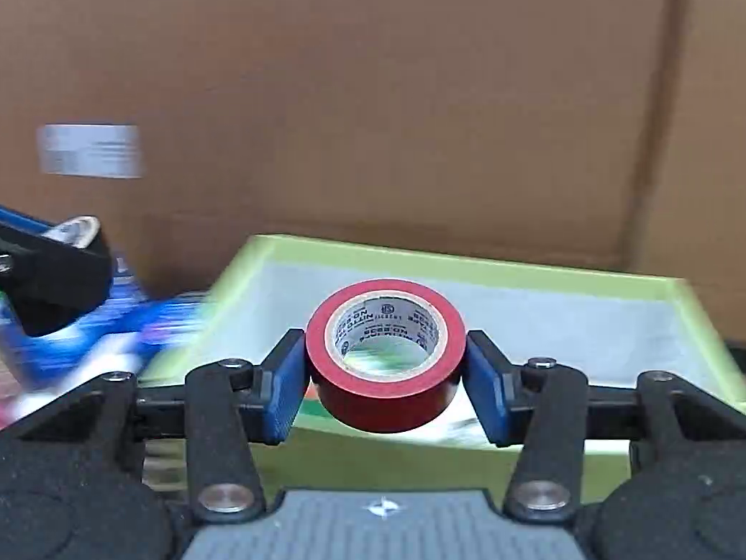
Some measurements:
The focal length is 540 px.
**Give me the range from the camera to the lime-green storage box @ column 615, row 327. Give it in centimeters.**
~33 centimeters.

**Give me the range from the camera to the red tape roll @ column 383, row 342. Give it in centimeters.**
~14 centimeters.

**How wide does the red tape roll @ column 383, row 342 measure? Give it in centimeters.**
~4 centimeters.

